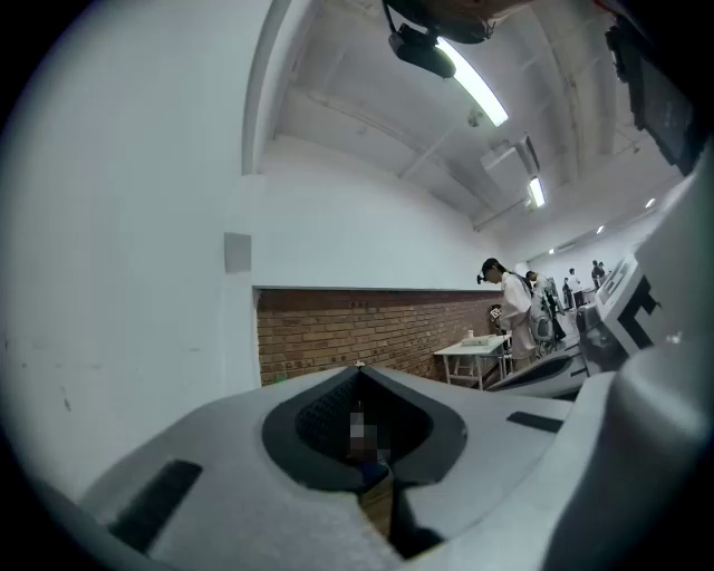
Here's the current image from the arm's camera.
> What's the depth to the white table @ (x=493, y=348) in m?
Approximately 1.278 m.
